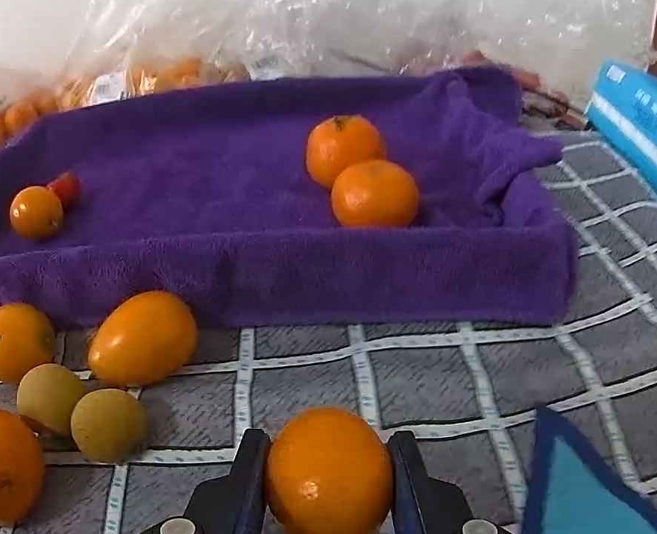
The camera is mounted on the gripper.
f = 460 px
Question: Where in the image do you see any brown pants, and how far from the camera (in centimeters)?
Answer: Not visible.

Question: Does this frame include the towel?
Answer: Yes.

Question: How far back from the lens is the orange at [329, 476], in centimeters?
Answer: 9.1

